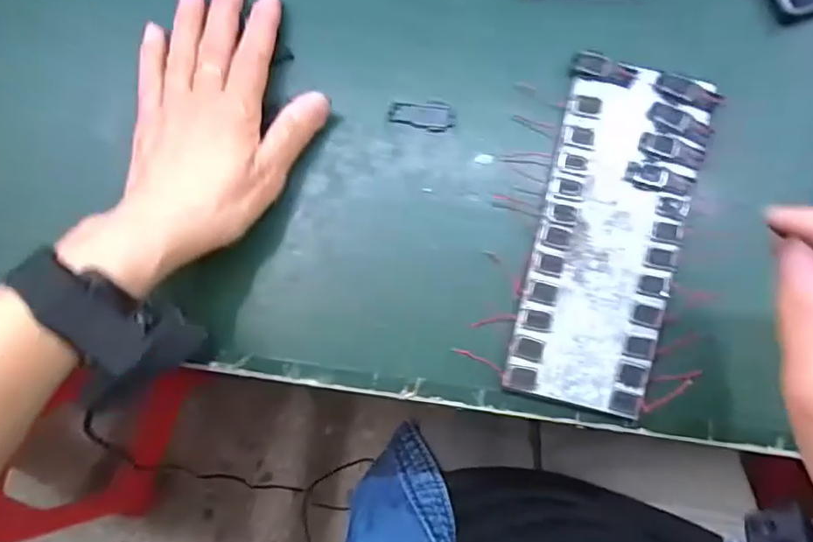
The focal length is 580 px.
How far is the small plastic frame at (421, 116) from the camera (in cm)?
35.2
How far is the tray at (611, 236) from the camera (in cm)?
33.8
